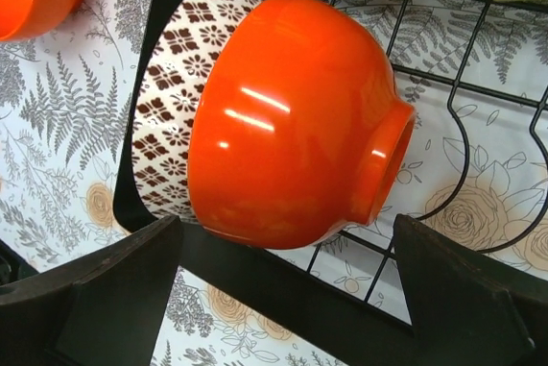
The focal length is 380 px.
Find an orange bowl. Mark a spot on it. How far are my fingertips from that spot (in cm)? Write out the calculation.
Where the fingertips would meet: at (286, 224), depth ≈ 14.9 cm
Orange bowl: at (303, 126), depth ≈ 11.9 cm
Ahead = object depth − fingertip depth = 11.9 − 14.9 = -3.0 cm
Right of the fingertips ≈ 0.6 cm
Down from the fingertips ≈ -3.5 cm
Total distance = √(ahead² + right² + down²) = √((-3.0)² + 0.6² + (-3.5)²) = 4.6 cm
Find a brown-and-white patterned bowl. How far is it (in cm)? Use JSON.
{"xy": [197, 33], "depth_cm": 12.5}
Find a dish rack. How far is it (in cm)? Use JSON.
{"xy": [307, 305], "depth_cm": 18.6}
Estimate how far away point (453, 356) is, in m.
0.094
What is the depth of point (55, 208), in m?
0.361
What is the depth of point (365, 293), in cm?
23.0
